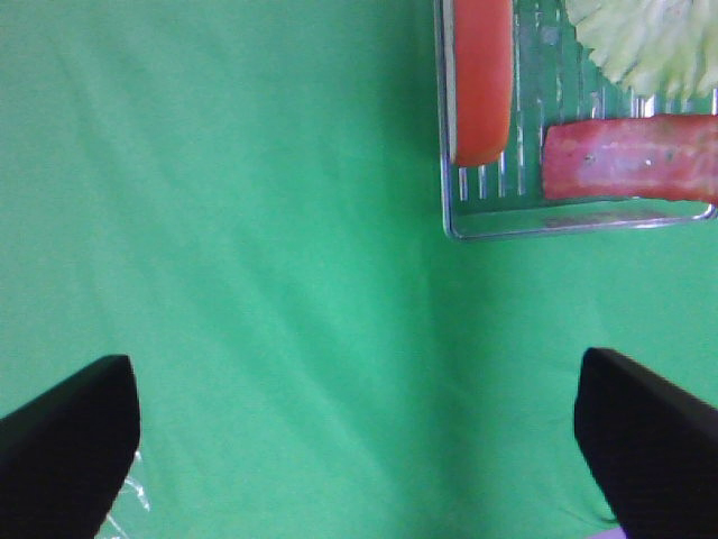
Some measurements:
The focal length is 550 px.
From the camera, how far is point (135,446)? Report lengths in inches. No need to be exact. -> Its depth is about 5 inches.
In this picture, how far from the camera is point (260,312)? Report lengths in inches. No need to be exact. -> It's 13 inches away.
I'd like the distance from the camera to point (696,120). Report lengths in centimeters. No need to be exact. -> It's roughly 28 centimeters from the lens.
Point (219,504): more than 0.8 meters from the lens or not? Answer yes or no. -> no
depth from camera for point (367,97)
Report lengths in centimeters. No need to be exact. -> Estimated at 31 centimeters.
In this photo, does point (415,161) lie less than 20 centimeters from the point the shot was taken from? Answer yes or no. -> no
